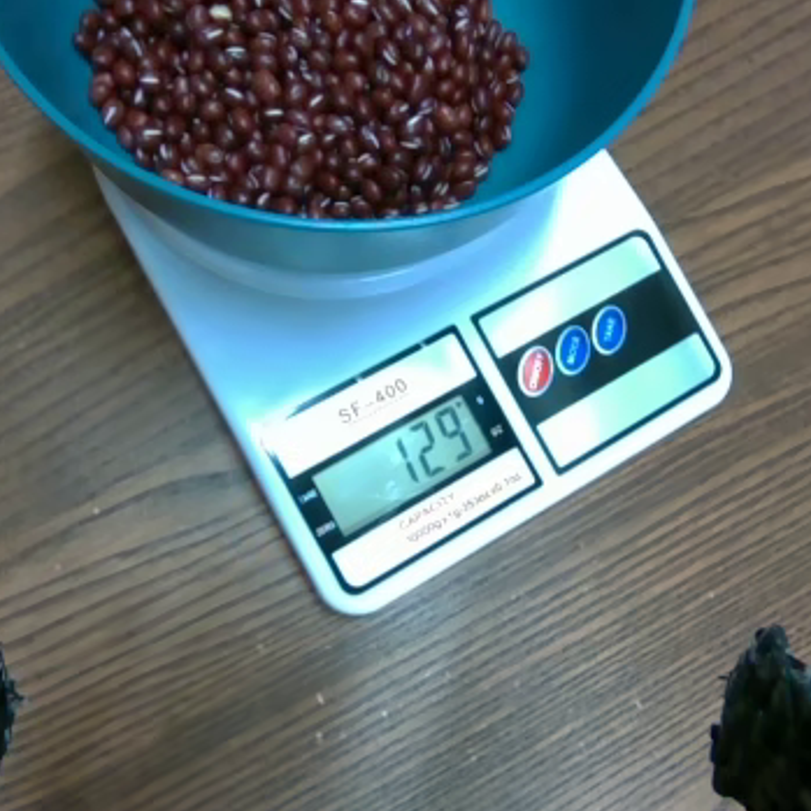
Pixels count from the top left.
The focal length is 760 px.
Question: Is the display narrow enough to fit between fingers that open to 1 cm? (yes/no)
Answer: no

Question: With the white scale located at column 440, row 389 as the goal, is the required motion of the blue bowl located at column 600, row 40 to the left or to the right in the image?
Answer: left

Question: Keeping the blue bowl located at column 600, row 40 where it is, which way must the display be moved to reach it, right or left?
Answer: right

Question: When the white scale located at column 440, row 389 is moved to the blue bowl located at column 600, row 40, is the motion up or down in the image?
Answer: up

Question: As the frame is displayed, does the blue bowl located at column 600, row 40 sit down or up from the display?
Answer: up

